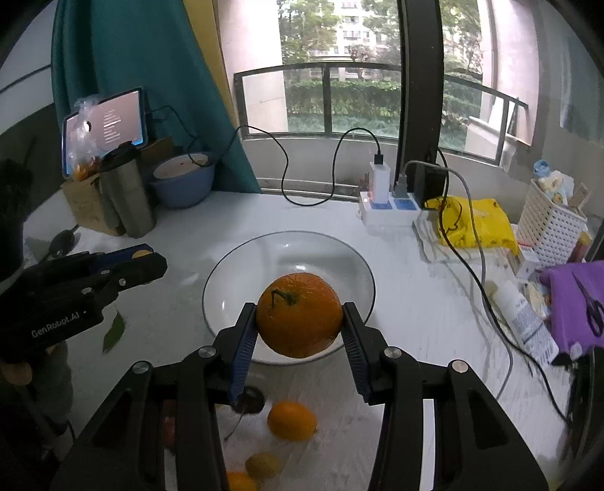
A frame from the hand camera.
**Question:** I'm curious, is the large orange located at (x=299, y=314) narrower than 2 cm?
**Answer:** Nope.

**Question:** If a person carried the plate located at (x=227, y=272) to the large orange located at (x=299, y=314), would they be moving it farther from the camera or closer to the camera?
**Answer:** closer

